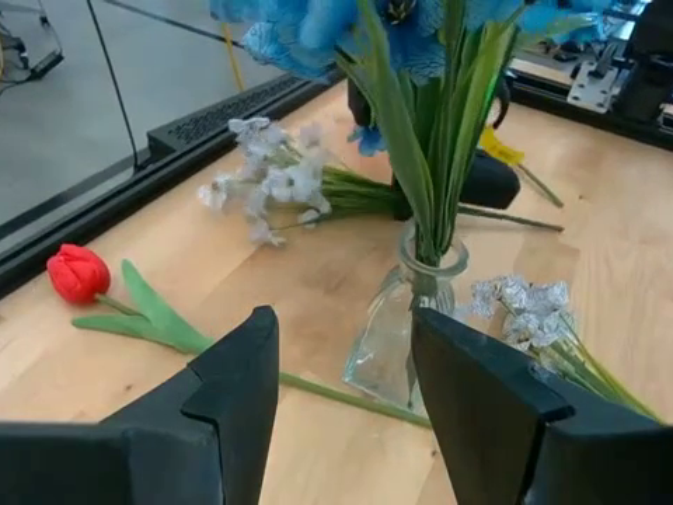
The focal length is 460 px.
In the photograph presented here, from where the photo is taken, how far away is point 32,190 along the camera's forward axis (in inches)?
66.07

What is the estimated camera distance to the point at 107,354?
279 mm

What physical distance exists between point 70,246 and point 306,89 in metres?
0.39

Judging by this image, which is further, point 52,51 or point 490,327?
point 52,51

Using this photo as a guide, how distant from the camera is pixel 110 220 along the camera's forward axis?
0.36m

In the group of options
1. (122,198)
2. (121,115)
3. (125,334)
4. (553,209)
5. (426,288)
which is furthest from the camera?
(121,115)

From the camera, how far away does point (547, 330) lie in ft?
0.94

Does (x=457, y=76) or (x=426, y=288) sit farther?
(x=426, y=288)

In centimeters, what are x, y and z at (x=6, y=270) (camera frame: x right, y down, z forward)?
(-23.2, 1.2, 30.1)

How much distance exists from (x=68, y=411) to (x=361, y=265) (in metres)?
0.22

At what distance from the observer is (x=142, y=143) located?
199.5 cm

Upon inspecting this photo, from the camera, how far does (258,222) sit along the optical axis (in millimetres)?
388

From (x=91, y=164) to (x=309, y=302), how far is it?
6.096ft

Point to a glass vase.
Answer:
(403, 326)

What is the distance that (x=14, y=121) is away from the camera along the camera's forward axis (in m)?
2.00

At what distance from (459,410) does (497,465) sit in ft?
0.04

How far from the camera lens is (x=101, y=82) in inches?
93.12

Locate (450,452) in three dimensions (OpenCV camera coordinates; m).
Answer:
(0.021, 0.038, 0.087)
